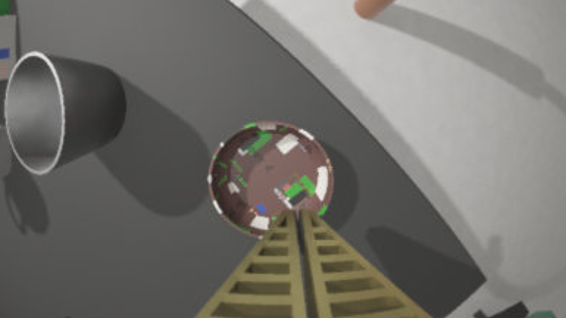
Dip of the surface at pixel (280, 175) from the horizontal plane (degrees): 0 degrees
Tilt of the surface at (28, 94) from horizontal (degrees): 87 degrees
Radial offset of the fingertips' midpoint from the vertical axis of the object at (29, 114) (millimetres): 163 millimetres
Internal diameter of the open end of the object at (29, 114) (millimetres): 69 millimetres
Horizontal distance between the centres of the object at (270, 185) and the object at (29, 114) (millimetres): 149 millimetres
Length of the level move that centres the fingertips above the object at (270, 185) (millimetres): 15 millimetres
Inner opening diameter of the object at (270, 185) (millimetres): 72 millimetres
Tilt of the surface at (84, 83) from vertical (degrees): 3 degrees
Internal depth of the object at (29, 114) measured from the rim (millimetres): 65 millimetres
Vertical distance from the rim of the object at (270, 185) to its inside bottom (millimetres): 20 millimetres
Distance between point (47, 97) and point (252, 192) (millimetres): 175 millimetres
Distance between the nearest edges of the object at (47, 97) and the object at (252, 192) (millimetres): 77 millimetres
